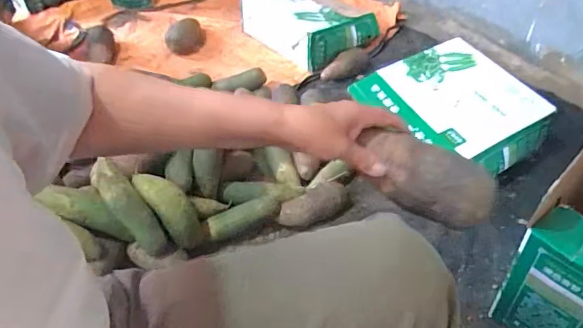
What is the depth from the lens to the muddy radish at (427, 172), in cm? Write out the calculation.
Edges: (357, 140), (496, 198)
True size parallel to the image plane ≈ 15.4 cm
Apparent size = √((496 - 357)² + (198 - 140)²) = 151 px
Focal length ≈ 450 px
Depth = focal length × true size / apparent size = 450 × 15.4 / 151 = 45.9 cm
